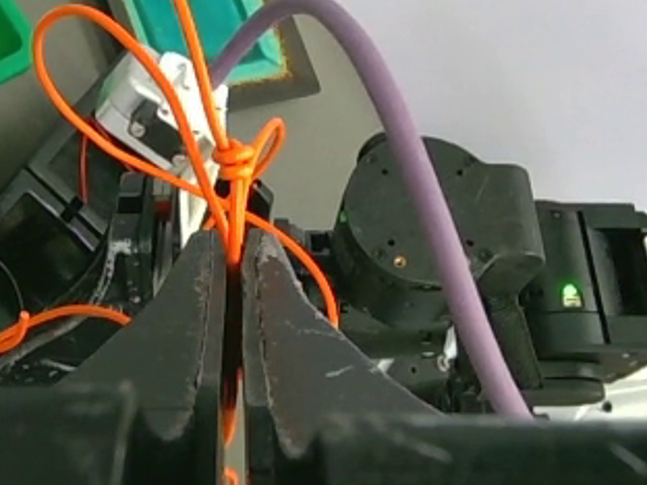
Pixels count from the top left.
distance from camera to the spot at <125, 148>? 12.5 inches
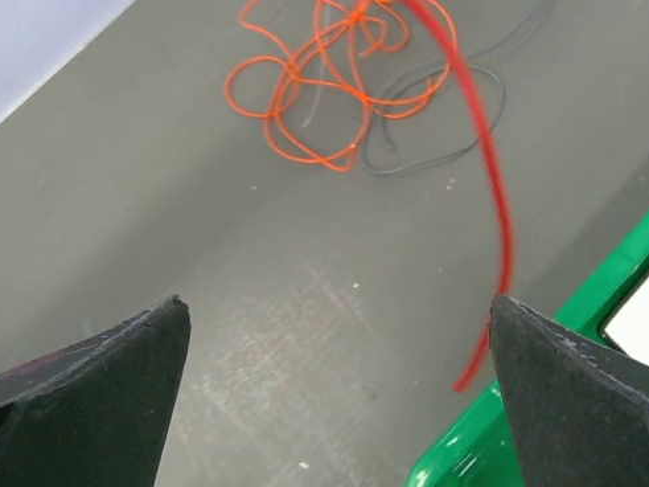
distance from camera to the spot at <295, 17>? 16.0 inches
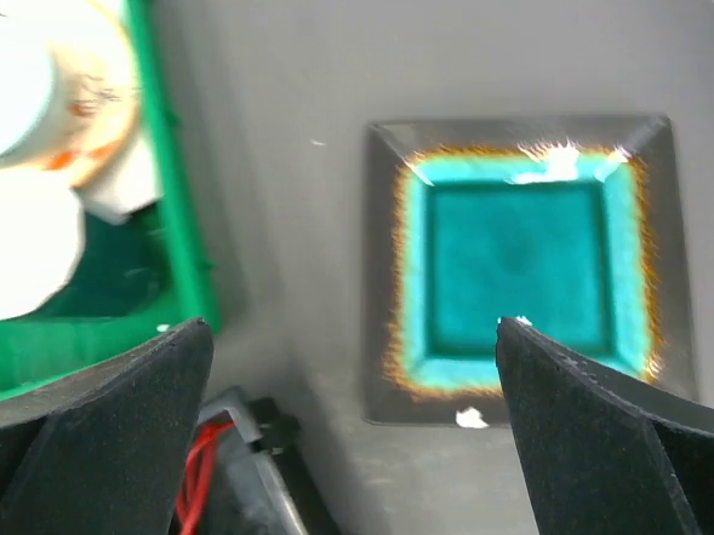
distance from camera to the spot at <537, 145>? 12.9 inches
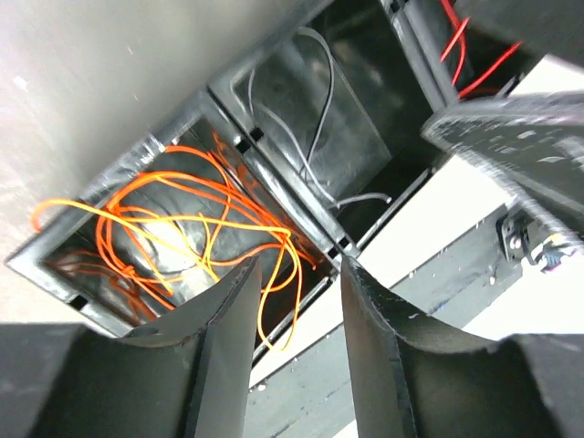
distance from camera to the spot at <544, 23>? 5.2 inches
